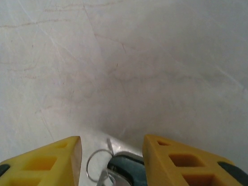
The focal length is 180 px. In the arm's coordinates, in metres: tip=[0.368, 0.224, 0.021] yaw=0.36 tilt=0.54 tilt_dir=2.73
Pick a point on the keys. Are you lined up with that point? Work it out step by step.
Keys: at (122, 165)
Going straight down, the gripper lands at: (117, 138)
Offset right in the picture ≈ 0.004 m
Offset up in the picture ≈ -0.015 m
Picture right, in the arm's axes = (cos(yaw), sin(yaw)) = (cos(0.36), sin(0.36)) = (0.936, 0.352)
Picture up, in the arm's axes = (-sin(yaw), cos(yaw)) = (-0.352, 0.936)
Move = offset right * picture right + offset up * picture up = 0.004 * (0.936, 0.352) + (-0.015) * (-0.352, 0.936) = (0.009, -0.013) m
Goal = tip + move = (0.368, 0.224) + (0.009, -0.013) = (0.377, 0.211) m
Length of the move = sqrt(0.009^2 + (-0.013)^2) = 0.016 m
Lined up (within 0.02 m)? 0.016 < 0.02, so yes
